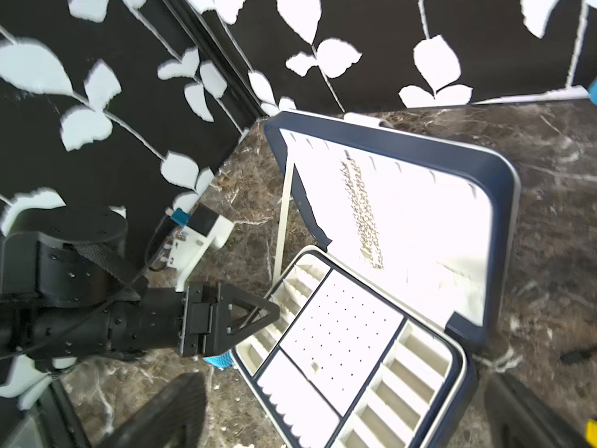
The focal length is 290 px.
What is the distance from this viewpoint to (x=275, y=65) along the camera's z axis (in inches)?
27.32

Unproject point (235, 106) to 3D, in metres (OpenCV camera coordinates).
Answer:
(-0.166, -0.303, 0.838)

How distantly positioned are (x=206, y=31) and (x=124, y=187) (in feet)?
1.269

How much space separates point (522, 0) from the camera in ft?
1.081

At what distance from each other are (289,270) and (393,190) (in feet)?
0.687

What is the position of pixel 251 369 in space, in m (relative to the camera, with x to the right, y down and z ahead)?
(-0.049, 0.149, 0.339)

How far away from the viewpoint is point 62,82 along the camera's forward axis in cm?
60.5

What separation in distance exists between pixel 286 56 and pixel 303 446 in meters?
0.652

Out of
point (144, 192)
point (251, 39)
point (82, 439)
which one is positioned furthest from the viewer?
point (144, 192)

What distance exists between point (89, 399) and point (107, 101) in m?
0.522

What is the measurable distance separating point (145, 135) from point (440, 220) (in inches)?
27.45

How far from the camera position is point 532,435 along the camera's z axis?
6.4 cm

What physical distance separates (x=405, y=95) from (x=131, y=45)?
57.3 cm

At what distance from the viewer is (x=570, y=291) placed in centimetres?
26.3

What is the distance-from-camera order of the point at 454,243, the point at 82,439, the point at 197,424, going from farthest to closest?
1. the point at 82,439
2. the point at 454,243
3. the point at 197,424

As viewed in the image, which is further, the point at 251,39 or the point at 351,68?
the point at 251,39

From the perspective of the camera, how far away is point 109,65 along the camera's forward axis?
0.643 meters

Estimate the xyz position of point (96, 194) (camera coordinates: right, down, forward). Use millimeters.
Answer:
(-408, -58, 672)

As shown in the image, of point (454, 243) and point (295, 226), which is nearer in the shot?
point (454, 243)

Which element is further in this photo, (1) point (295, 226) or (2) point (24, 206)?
(2) point (24, 206)

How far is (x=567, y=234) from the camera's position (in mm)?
289

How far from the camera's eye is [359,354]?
11.15 inches

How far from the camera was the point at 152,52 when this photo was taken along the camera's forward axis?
68.8 centimetres
